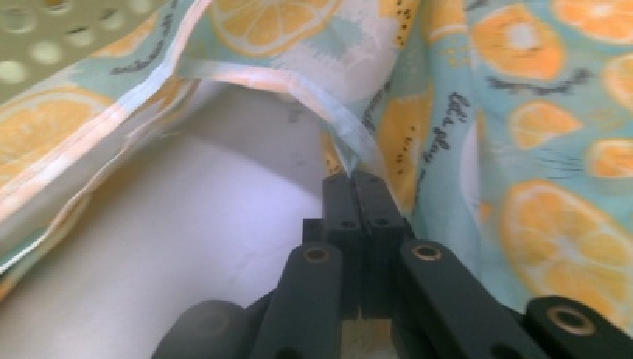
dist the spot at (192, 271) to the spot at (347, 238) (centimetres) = 6.5
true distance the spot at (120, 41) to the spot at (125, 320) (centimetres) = 11.9
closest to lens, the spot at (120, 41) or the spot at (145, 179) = spot at (145, 179)
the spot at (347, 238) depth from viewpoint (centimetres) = 7.6
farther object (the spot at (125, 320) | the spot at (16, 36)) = spot at (16, 36)
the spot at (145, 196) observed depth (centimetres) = 12.9
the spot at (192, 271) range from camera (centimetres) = 11.5
